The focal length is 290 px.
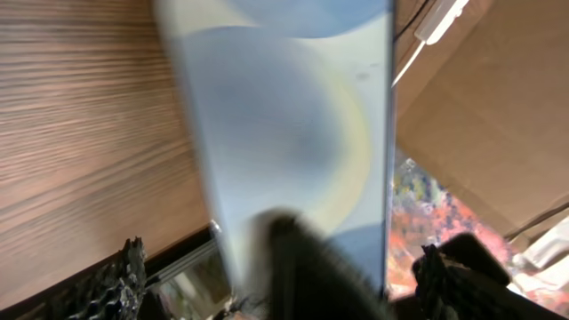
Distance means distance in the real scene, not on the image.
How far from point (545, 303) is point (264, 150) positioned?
1.078 m

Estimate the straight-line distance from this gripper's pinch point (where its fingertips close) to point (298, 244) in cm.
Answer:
2.3

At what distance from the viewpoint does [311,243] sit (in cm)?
11.9

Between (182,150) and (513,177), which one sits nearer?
(182,150)

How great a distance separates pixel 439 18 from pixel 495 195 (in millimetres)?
605

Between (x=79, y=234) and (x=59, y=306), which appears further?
(x=79, y=234)

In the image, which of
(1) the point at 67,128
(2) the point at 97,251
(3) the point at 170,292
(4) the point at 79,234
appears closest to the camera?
(1) the point at 67,128

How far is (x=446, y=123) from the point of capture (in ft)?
2.646

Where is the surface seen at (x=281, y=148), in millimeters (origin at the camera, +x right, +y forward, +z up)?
(-1, 108, 5)

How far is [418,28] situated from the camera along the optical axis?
0.415 meters

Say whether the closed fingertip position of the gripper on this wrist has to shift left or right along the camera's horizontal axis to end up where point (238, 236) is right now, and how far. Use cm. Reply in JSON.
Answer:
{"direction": "left", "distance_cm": 1.9}

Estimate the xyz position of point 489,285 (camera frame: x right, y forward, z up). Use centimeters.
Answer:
(4.9, 6.8, -3.0)

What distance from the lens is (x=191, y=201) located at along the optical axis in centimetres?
31.6

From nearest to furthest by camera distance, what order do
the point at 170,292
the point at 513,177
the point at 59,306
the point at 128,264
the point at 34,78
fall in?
1. the point at 59,306
2. the point at 128,264
3. the point at 34,78
4. the point at 170,292
5. the point at 513,177

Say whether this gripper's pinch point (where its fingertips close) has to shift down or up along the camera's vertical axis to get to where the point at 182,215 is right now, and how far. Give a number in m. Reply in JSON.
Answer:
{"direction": "down", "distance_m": 0.029}

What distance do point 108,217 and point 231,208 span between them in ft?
0.561

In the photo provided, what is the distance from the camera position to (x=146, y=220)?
0.278 metres

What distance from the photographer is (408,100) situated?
77.2 centimetres

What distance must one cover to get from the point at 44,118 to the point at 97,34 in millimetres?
51

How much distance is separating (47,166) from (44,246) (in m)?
0.083

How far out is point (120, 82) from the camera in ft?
0.511

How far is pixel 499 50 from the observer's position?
678 millimetres

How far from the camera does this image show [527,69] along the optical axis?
656 mm

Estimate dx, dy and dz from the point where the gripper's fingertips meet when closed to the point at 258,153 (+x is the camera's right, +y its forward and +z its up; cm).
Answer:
(-0.9, 1.3, 3.6)

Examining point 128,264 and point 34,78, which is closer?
point 128,264

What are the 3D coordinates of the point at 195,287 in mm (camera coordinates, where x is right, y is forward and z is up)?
(-127, 404, -179)

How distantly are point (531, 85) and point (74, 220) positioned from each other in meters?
0.879
